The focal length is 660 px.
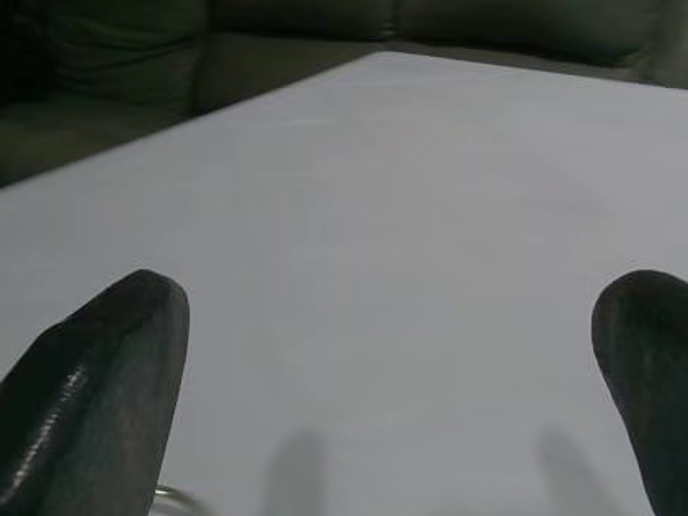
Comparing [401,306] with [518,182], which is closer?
[401,306]

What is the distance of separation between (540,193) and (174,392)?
13.78 inches

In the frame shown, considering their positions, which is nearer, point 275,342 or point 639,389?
point 639,389

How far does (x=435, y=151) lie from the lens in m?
0.478

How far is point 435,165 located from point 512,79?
43.2cm

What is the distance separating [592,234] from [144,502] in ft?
1.052

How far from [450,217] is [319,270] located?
0.323ft

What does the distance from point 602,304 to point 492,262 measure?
224 mm

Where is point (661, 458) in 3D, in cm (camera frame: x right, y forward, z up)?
(4.1, 8.3, -2.6)

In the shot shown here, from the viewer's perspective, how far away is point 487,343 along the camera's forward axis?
0.257m

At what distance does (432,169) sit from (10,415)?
396 millimetres

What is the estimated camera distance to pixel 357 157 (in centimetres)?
45.5

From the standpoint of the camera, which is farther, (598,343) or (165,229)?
(165,229)

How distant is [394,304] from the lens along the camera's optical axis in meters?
0.282

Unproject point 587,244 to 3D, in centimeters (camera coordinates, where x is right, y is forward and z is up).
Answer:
(12.8, 34.6, 0.7)

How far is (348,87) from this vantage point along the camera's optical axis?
72.3 cm

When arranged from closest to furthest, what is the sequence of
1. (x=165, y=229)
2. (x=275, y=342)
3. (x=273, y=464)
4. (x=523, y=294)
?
(x=273, y=464)
(x=275, y=342)
(x=523, y=294)
(x=165, y=229)

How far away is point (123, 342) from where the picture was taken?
0.075 meters

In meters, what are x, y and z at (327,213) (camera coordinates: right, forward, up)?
(-0.009, 0.367, 0.025)

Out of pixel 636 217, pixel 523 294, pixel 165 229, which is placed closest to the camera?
pixel 523 294

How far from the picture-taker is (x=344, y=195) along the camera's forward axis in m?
0.393

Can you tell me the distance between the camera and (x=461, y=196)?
1.306ft

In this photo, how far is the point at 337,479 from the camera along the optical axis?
0.630 ft
